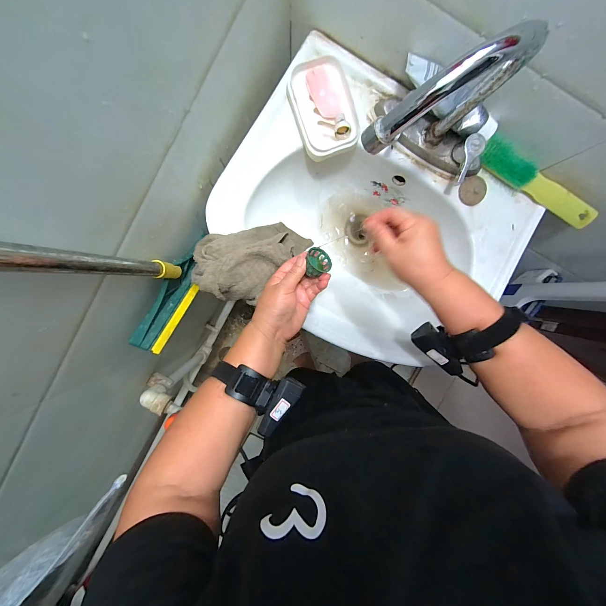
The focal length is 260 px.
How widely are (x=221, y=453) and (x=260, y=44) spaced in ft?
1.659

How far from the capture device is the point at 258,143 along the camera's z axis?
391mm

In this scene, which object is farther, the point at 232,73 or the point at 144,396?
the point at 144,396

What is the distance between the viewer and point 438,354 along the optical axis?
33.0 centimetres

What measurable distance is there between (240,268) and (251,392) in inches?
6.94

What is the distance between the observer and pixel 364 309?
19.03 inches

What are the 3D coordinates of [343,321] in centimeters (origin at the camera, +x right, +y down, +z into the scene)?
(7.0, 3.2, 44.5)

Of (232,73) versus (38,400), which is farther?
(232,73)

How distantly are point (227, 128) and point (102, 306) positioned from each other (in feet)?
0.953

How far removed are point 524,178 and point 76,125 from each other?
1.805 ft

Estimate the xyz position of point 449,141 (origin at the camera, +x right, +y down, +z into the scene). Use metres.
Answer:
(0.217, -0.239, 0.386)

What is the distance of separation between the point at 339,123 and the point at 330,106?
0.114ft

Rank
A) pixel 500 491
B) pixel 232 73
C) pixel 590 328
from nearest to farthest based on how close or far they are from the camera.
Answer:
pixel 500 491 < pixel 232 73 < pixel 590 328

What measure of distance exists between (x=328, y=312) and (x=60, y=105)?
14.39 inches

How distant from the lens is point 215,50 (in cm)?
27.3

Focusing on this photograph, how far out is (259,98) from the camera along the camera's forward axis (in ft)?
1.342

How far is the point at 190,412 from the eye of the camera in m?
0.276

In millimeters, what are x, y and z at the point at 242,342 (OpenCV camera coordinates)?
(-73, 48, 314)

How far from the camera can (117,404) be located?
0.506m

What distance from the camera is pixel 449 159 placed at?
0.391 metres

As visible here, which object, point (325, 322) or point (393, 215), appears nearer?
point (393, 215)

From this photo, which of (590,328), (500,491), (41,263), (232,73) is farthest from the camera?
(590,328)

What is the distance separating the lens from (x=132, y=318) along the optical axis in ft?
1.315
